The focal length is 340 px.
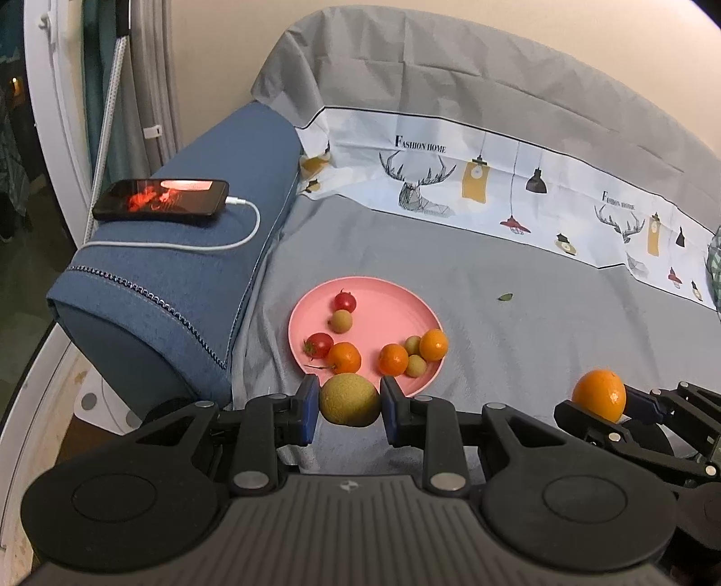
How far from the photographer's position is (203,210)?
31.9cm

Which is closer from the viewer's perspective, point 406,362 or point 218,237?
point 218,237

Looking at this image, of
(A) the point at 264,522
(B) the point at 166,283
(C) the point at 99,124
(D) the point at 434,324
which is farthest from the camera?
(C) the point at 99,124

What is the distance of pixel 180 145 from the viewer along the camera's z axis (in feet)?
3.015

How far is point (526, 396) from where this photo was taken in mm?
394

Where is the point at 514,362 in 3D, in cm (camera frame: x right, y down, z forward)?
(23.1, 8.7, 43.3)

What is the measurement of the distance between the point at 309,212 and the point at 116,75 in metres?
0.546

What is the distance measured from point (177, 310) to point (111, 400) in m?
0.716

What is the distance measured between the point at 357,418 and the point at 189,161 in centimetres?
44.6

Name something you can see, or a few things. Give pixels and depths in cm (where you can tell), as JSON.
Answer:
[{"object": "printed cloth band", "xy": [496, 189]}, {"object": "small green leaf", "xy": [506, 296], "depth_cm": 52.9}, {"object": "blue armrest", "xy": [189, 258], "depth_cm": 30.0}, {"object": "yellow-green round fruit", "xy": [350, 400], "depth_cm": 13.1}, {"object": "phone", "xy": [162, 199], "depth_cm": 31.9}, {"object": "pink plate", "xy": [383, 302], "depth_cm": 47.4}]

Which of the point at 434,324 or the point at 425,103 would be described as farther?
the point at 425,103

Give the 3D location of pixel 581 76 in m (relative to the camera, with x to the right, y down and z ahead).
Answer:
(0.587, -0.576, 0.559)

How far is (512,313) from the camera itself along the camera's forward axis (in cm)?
50.1

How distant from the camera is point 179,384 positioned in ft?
0.910

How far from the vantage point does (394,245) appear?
0.589 m

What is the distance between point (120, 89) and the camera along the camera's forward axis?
542 mm

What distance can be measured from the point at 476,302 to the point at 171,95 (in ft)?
3.403

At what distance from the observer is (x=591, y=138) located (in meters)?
0.642
